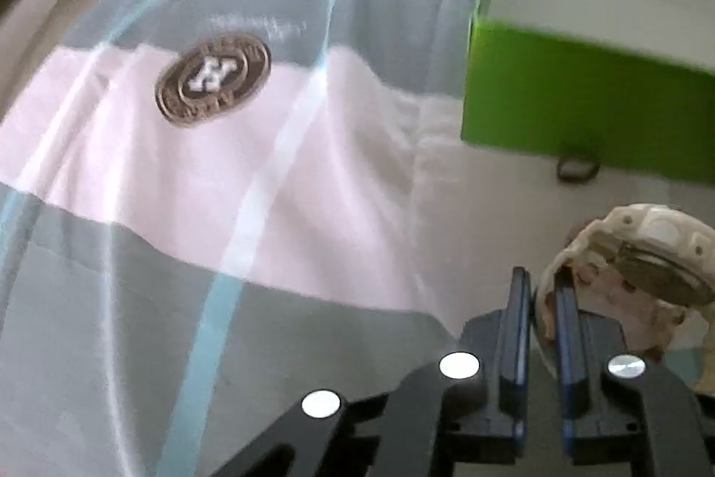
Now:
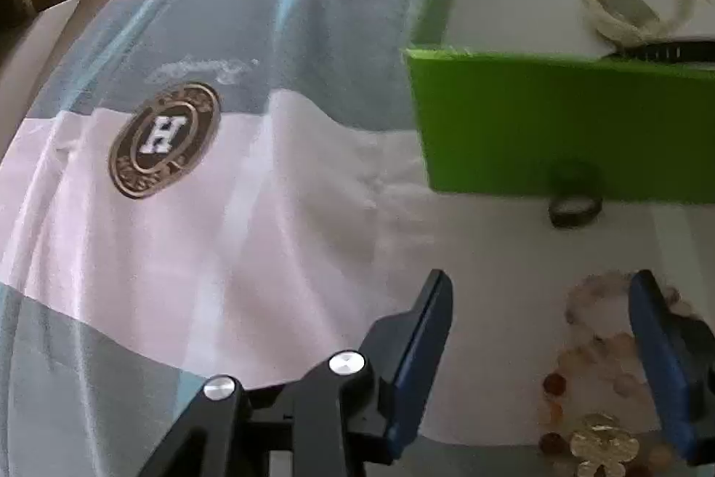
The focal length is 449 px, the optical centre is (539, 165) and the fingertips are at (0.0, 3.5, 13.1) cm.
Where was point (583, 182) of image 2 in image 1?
[587, 149]
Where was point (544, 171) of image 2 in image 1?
[557, 136]
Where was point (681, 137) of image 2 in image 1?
[669, 117]
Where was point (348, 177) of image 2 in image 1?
[390, 124]
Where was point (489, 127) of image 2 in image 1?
[521, 91]
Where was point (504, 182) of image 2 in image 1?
[522, 140]
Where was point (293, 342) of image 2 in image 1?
[335, 250]
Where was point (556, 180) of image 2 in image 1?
[564, 144]
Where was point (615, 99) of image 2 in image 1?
[628, 83]
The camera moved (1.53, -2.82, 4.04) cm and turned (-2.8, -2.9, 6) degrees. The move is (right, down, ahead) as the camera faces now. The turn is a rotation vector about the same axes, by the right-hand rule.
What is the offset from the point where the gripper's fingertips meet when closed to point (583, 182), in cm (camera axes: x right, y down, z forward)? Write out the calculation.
Match in image 1: (587, 149)
Lens distortion: small
Without the rotation = (587, 149) rotated by (2.8, 2.9, -6) degrees = (607, 121)
Parallax in y = 121 - 182 = -61 px
Pixels from centre = 121 - 165 = -44 px
Depth = (focal length * move down - pixels from centre * move ahead) / parallax = (449 * (-2.82) - (-44) * 4.04) / (-61) = (-1266.18 - (-177.76)) / (-61) = -1088.42 / (-61) = 17.8 cm
Right of the camera = (x - centre x) * depth / focal length = (583 - 539) * 17.8 / 449 = 1.7 cm
Down from the camera = (y - centre y) * depth / focal length = (182 - 165) * 17.8 / 449 = 0.7 cm
Offset = (right, down, depth) - fingertips = (1.7, 0.7, 17.8) - (0.0, 3.5, 13.1) = (1.7, -2.8, 4.7) cm
Between the fingers? no
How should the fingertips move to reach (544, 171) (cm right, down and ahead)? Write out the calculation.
Match in image 1: (557, 136)
Lens distortion: small
Without the rotation = (557, 136) rotated by (2.8, 2.9, -6) degrees = (576, 111)
Parallax in y = 111 - 171 = -60 px
Pixels from centre = 111 - 165 = -54 px
Depth = (focal length * move down - pixels from centre * move ahead) / parallax = (449 * (-2.82) - (-54) * 4.04) / (-60) = (-1266.18 - (-218.16)) / (-60) = -1048.02 / (-60) = 17.5 cm
Right of the camera = (x - centre x) * depth / focal length = (544 - 539) * 17.5 / 449 = 0.2 cm
Down from the camera = (y - centre y) * depth / focal length = (171 - 165) * 17.5 / 449 = 0.2 cm
Offset = (right, down, depth) - fingertips = (0.2, 0.2, 17.5) - (0.0, 3.5, 13.1) = (0.2, -3.3, 4.4) cm
Between the fingers? no
